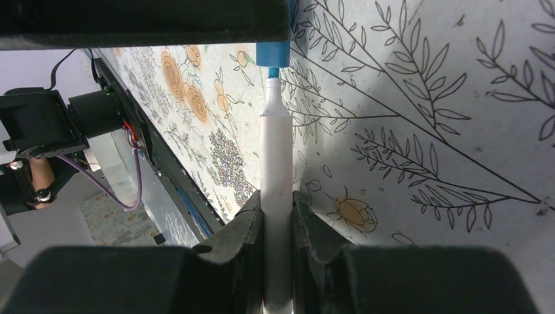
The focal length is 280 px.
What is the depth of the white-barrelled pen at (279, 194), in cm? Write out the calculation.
True size ≈ 1.2 cm
Opposite edges: (260, 194), (292, 194)
Size in pixels = 292 - 260 = 32 px
Distance from the camera = focal length · true size / size in pixels = 280 · 1.2 / 32 = 10.5 cm
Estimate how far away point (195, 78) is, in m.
0.194
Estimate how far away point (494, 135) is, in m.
0.068
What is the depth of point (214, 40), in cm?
8.9
